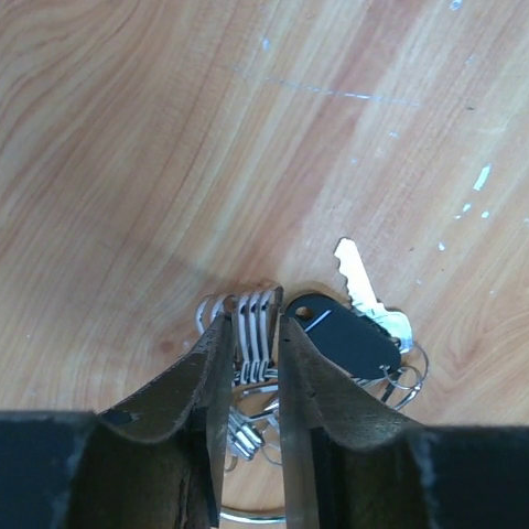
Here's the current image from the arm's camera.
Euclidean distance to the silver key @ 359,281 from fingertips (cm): 4
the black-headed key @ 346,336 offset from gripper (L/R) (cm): right: 3
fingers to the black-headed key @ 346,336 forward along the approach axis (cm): 1
